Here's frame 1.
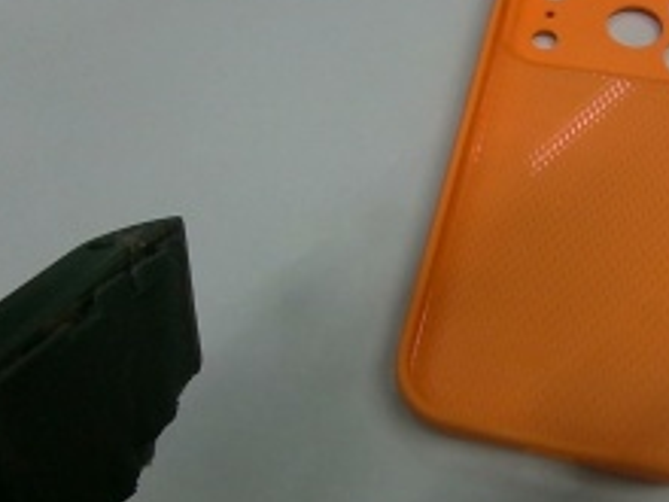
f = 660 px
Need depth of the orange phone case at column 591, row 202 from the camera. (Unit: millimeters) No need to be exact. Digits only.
162
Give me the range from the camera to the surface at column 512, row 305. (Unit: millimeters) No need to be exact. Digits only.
155
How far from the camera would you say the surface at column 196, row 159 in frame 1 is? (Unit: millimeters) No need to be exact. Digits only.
197
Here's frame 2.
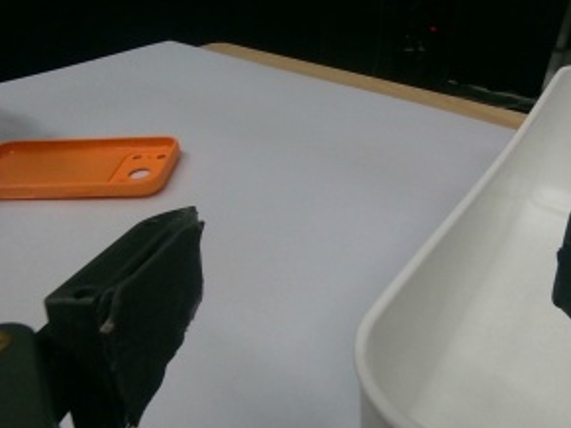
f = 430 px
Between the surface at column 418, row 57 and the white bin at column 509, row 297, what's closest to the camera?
white bin at column 509, row 297
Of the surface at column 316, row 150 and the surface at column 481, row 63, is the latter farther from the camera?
yes
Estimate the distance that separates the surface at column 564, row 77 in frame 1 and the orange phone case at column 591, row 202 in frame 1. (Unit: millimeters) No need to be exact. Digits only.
42
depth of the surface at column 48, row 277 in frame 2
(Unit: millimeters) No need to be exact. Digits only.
263
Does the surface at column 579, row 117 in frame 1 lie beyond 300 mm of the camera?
no
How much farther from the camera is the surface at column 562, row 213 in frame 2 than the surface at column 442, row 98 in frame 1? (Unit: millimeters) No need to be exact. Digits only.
86
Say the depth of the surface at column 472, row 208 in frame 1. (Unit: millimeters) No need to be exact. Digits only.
168
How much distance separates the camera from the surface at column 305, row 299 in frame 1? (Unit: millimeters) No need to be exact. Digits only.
170
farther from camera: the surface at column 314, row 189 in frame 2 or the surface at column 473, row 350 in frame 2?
surface at column 314, row 189 in frame 2
